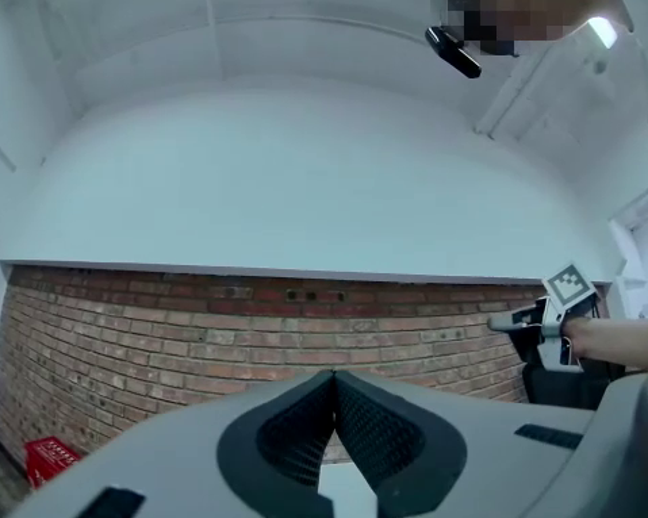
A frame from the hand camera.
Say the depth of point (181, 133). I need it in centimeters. Point (181, 133) sits about 91.1 cm away.
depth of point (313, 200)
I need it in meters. The depth is 0.791 m.
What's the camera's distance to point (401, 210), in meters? I'd estimate 0.829 m.
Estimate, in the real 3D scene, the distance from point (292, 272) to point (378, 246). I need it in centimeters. Approximately 32.2 cm.
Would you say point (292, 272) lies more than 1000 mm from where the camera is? Nope
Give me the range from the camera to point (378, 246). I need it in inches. I'd say 29.0 in.
